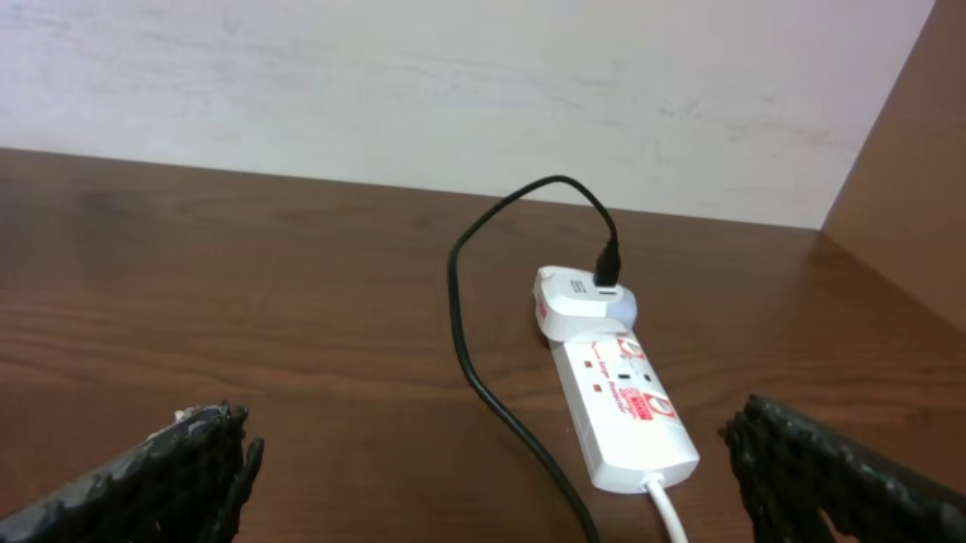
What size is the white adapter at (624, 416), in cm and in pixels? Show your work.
Real size ~ 16.2 cm
Endpoints: (564, 269), (660, 505)
Size in pixels = sqrt((660 - 564)**2 + (505 - 269)**2) = 255 px
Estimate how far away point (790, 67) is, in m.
0.559
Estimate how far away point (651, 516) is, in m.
0.260
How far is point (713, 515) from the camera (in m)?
0.270
